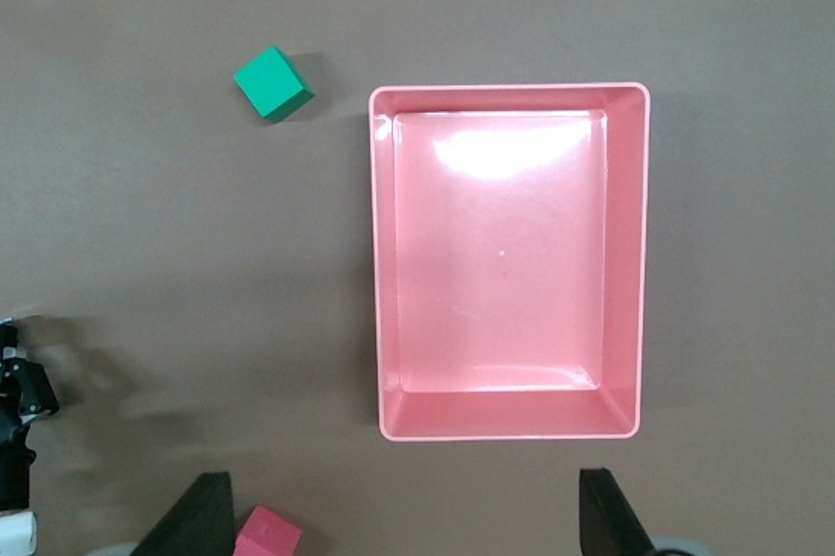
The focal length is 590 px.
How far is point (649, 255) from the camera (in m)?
0.623
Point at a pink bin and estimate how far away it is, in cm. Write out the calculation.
Position in the image: (506, 416)
Edge pixels: (509, 85), (513, 438)
Apparent size = √((513 - 509)² + (438 - 85)²) = 353 px
Physical size ≈ 32.7 cm
Distance from the camera = focal length · physical size / apparent size = 590 · 32.7 / 353 = 54.7 cm
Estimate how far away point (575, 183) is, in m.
0.612
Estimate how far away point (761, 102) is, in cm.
59.6
